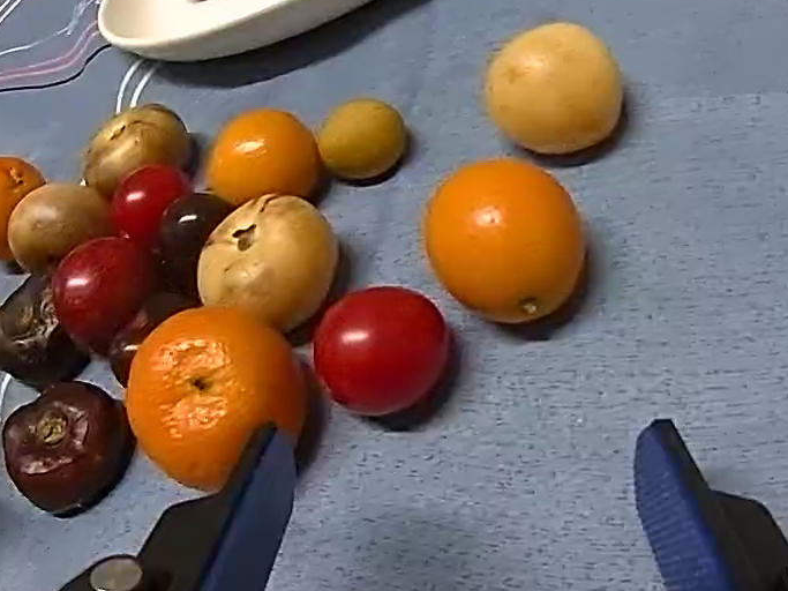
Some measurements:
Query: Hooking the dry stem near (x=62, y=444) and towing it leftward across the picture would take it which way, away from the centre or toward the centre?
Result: Away from the centre.
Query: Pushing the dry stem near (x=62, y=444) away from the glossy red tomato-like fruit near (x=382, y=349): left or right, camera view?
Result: Left.
